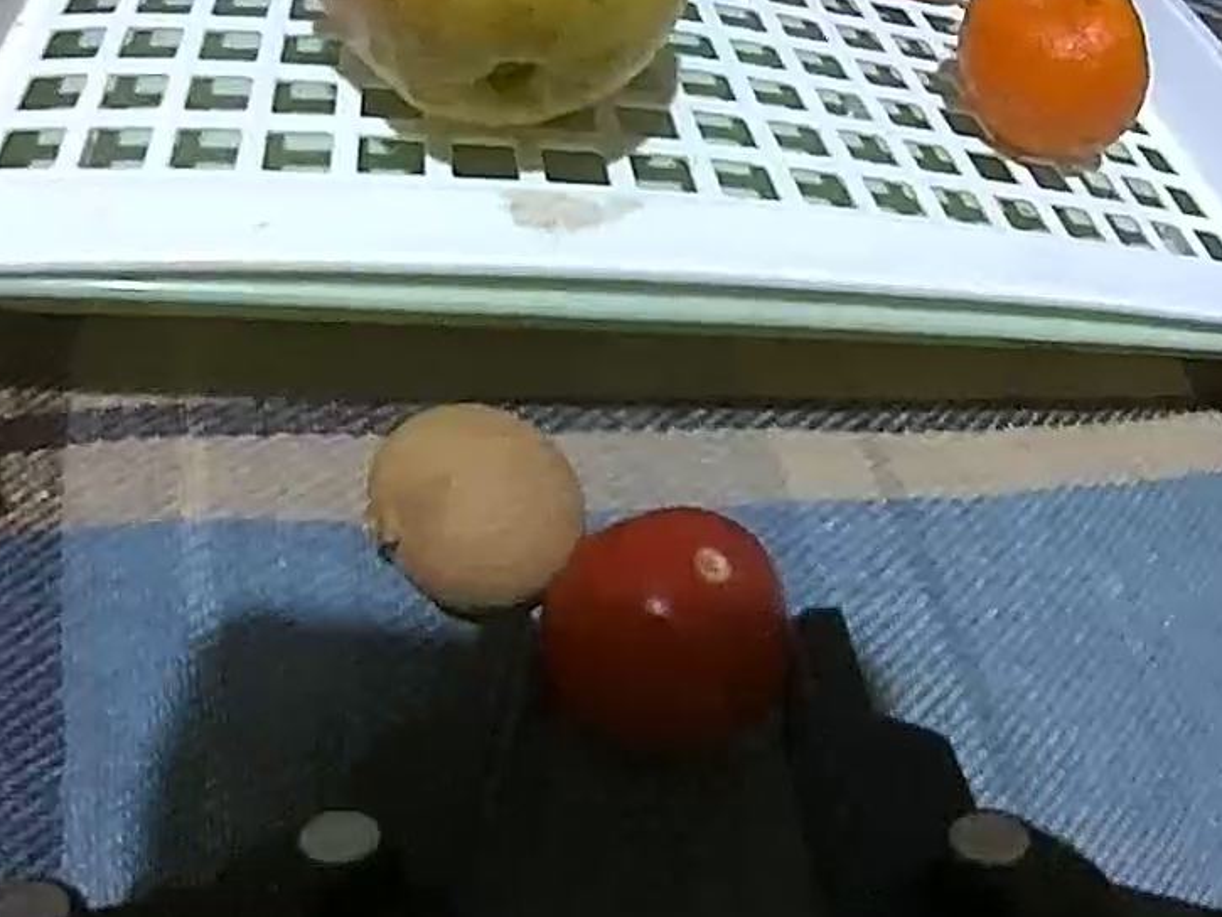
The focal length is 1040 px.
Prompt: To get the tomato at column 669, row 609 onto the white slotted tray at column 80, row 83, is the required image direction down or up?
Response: up

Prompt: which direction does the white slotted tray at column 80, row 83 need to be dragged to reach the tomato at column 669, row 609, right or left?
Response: right

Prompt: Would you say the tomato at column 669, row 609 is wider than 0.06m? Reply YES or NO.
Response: NO

